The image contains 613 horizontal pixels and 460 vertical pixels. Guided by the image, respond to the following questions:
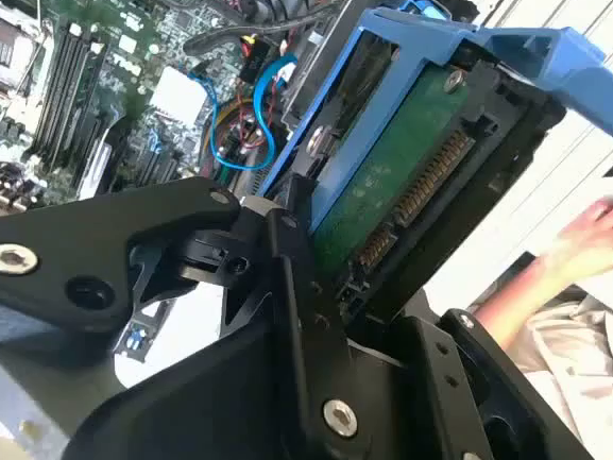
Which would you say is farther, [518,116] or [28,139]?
[28,139]

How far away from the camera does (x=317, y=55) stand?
27.6cm

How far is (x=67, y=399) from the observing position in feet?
0.203

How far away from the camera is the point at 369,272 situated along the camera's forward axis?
10.9 centimetres

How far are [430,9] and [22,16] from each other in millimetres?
352

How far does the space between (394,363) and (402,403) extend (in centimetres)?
1.1

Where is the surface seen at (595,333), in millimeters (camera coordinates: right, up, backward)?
(556, -198, -792)

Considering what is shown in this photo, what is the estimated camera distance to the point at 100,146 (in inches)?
14.54

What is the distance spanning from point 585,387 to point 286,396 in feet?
2.946

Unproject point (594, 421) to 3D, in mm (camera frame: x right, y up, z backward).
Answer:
(505, -336, -723)

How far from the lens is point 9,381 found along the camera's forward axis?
0.062 m

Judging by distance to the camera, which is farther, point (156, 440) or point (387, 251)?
point (387, 251)

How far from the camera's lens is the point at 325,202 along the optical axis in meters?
0.130

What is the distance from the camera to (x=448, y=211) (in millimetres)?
98

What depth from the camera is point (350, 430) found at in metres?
0.064

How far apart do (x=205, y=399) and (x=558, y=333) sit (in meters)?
0.892

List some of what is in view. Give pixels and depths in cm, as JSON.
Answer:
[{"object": "disk", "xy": [398, 183], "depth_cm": 10.3}]

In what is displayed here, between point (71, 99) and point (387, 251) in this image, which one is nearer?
point (387, 251)
